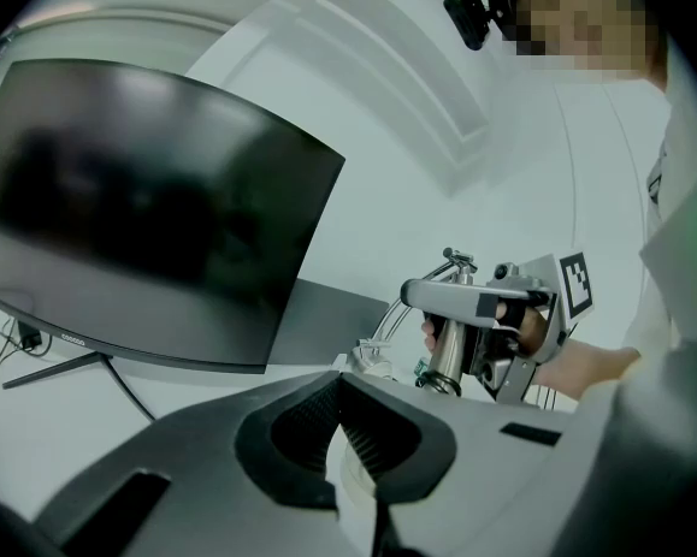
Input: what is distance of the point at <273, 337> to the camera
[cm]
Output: 26.1 cm
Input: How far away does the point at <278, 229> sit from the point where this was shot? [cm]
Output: 21.9 cm
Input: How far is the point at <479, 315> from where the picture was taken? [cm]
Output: 12.3 cm
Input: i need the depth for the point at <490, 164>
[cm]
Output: 65.4 cm
